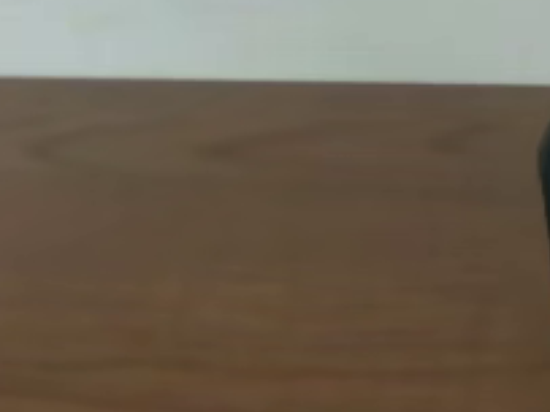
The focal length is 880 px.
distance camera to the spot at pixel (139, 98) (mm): 616
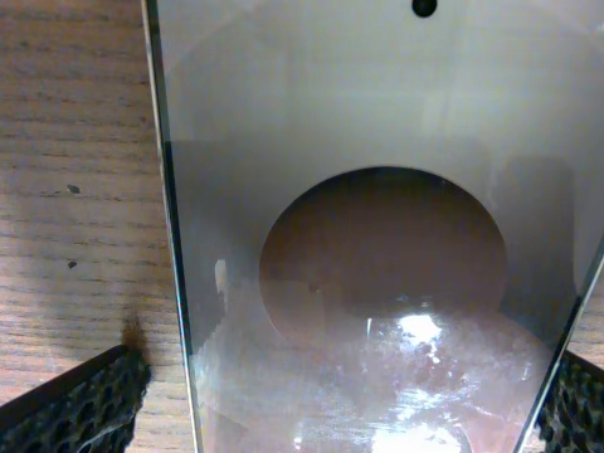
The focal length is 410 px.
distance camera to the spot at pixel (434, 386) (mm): 90
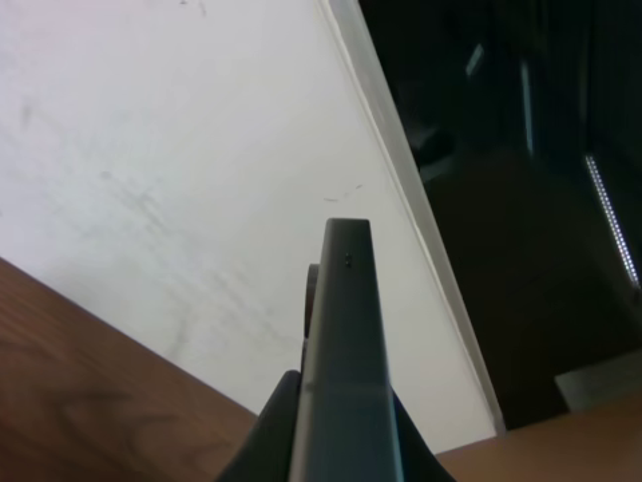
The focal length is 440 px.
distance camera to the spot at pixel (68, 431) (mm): 402
